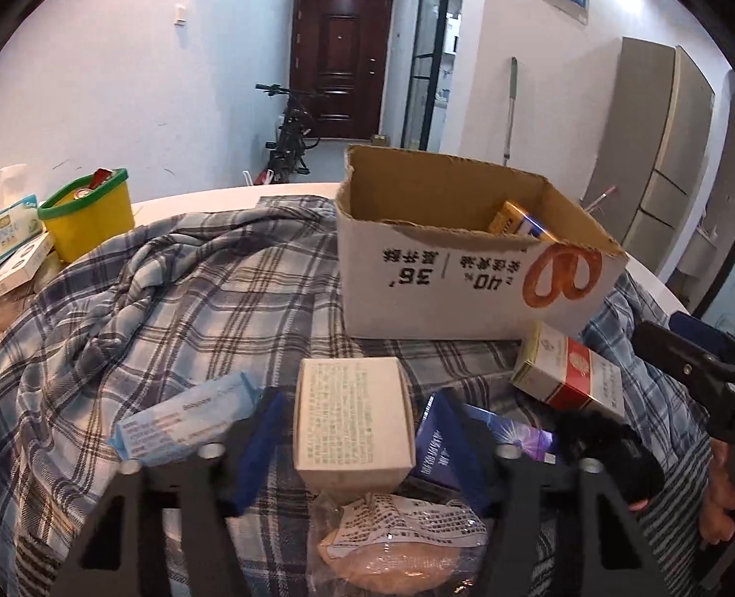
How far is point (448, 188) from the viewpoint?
0.26 meters

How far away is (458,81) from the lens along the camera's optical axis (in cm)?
121.3

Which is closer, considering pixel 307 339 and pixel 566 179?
pixel 307 339

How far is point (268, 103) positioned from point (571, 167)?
2493mm

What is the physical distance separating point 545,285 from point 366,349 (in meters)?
0.13

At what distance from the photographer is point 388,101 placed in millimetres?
3108

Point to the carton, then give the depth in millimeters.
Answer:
(458,258), 162 millimeters

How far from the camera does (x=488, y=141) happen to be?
127.8 centimetres

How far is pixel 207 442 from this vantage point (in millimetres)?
103

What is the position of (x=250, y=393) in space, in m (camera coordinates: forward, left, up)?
(0.122, 0.053, -0.042)

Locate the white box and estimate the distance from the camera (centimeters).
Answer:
(354,414), 10.5 centimeters

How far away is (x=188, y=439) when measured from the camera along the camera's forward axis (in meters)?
0.10

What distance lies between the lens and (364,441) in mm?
97

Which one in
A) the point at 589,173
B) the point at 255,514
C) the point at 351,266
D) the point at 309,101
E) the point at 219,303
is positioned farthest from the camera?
the point at 309,101

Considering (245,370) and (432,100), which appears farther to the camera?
(432,100)

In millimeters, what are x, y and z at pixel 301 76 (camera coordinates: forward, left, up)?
(2960, 814, 2848)

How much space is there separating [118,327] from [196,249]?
4.11 inches

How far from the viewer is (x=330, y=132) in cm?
352.6

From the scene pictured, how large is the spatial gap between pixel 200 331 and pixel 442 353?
17.6cm

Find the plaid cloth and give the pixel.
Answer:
(166, 298)
